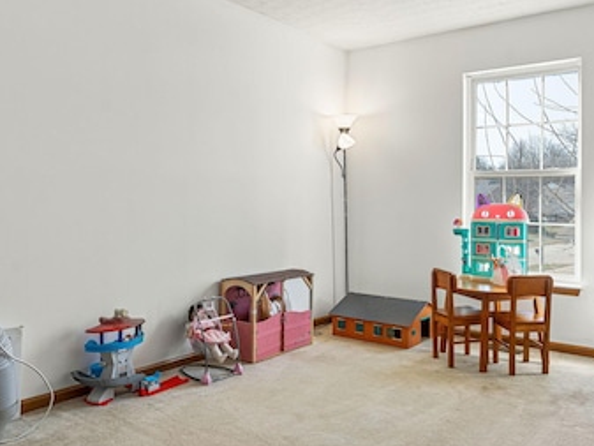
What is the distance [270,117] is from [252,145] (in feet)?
1.13

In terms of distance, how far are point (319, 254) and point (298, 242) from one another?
35 cm

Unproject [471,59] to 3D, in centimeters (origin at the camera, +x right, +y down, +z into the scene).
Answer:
(161, -151, 490)

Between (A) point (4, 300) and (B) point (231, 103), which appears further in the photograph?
(B) point (231, 103)

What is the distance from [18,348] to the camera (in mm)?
3383

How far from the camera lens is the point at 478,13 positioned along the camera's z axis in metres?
4.50

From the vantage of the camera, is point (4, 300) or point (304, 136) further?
point (304, 136)

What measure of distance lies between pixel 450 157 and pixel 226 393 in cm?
289

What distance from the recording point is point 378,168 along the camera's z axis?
559 cm

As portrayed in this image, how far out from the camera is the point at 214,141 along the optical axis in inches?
178

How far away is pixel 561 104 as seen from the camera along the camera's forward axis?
14.7 ft

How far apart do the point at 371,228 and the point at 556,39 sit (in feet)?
8.12

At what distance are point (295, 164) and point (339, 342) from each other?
1.67 metres

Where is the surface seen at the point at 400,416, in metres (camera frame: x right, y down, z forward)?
(0.62, 1.13, 3.26)

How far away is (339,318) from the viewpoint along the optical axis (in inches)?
202

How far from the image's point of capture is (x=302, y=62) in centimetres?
528

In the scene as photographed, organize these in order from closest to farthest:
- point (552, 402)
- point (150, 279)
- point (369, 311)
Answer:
1. point (552, 402)
2. point (150, 279)
3. point (369, 311)

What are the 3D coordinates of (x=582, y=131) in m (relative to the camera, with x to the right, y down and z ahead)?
(2.34, -0.75, 4.30)

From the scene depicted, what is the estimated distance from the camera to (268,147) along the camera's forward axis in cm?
497

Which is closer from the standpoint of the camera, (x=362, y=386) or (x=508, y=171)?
(x=362, y=386)

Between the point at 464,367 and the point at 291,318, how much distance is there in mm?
1442

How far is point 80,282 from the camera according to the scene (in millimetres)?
3744

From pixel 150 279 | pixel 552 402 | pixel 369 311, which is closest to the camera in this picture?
pixel 552 402
